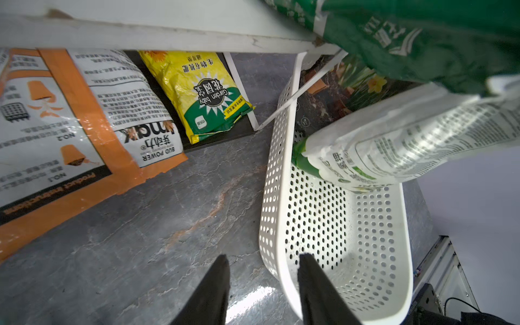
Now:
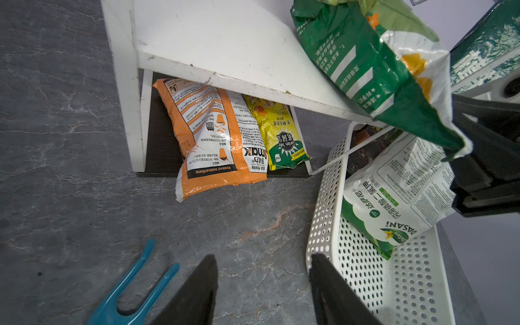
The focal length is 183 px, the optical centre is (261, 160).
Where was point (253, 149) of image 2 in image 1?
[140, 128]
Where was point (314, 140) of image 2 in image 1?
[259, 79]
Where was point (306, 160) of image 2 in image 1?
[249, 111]
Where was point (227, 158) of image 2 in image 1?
[85, 158]
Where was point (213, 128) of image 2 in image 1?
[26, 115]
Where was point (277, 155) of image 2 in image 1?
[199, 118]
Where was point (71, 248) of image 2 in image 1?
out of view
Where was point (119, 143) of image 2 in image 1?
out of view
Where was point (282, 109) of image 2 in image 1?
hidden
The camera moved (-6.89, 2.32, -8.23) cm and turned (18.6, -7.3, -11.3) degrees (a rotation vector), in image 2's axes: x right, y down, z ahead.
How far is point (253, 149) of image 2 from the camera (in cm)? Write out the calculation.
In image 1: (140, 128)
Lens distortion: small
Corrected for the turn = (140, 128) rotated by (-18.6, 7.3, 11.3) degrees = (175, 169)
Disparity in x = 175 - 253 = -78 px
Pixels from centre = 175 - 261 = -86 px
Depth = (focal length * move right - pixels from centre * move ahead) / disparity = (183 * (-6.89) - (-86) * (-8.23)) / (-78) = (-1260.87 - 707.78) / (-78) = -1968.65 / (-78) = 25.2 cm
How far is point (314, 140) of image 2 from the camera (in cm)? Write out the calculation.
In image 1: (259, 79)
Lens distortion: small
Corrected for the turn = (259, 79) rotated by (-18.6, 7.3, 11.3) degrees = (291, 146)
Disparity in x = 291 - 314 = -23 px
Pixels from centre = 291 - 261 = 30 px
Depth = (focal length * move right - pixels from centre * move ahead) / disparity = (183 * (-6.89) - 30 * (-8.23)) / (-23) = (-1260.87 - (-246.9)) / (-23) = -1013.97 / (-23) = 44.1 cm
